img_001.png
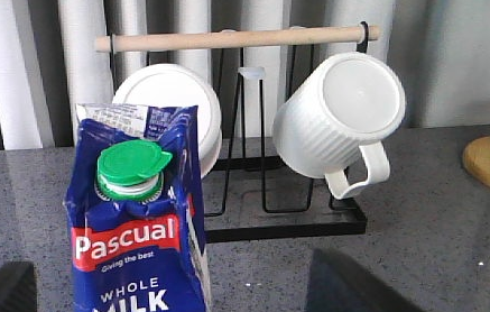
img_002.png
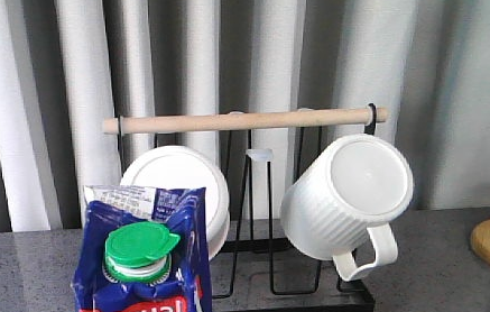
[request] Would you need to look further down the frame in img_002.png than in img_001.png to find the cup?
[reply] yes
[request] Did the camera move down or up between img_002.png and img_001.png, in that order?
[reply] down
